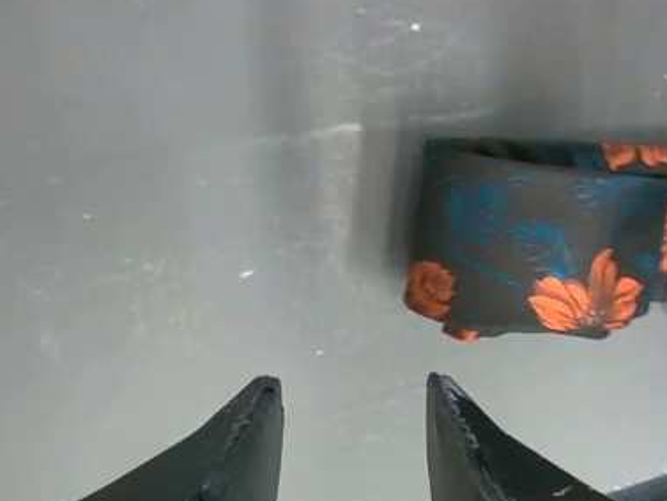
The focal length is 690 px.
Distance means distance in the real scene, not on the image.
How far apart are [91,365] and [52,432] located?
26 mm

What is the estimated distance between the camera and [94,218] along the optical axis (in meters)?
0.20

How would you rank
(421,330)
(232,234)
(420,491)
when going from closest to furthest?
(232,234)
(421,330)
(420,491)

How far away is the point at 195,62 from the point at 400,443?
0.16m

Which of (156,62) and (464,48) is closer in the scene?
(156,62)

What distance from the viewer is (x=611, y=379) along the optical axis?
0.29 metres

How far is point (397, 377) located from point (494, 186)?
0.303 feet

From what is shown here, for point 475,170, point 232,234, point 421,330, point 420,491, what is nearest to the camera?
point 475,170

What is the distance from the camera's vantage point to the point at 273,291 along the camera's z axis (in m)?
0.23

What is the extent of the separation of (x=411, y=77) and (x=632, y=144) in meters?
0.09

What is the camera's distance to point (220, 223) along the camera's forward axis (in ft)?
0.70

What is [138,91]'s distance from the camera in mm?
196

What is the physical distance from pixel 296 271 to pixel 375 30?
7.8cm

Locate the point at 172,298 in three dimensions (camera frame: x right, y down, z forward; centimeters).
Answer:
(-5.0, 1.5, 21.7)

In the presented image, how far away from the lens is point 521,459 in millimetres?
94

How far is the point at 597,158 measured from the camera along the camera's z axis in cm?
24.3

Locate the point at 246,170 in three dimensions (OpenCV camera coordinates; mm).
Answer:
(-26, -24, 212)

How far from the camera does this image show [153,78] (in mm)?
196

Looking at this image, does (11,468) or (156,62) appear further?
(11,468)

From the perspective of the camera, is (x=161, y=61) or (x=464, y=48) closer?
(x=161, y=61)

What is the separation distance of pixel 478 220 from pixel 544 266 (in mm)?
23

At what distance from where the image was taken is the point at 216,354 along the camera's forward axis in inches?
8.98

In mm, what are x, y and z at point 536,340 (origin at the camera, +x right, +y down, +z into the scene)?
(81, 36, 270)
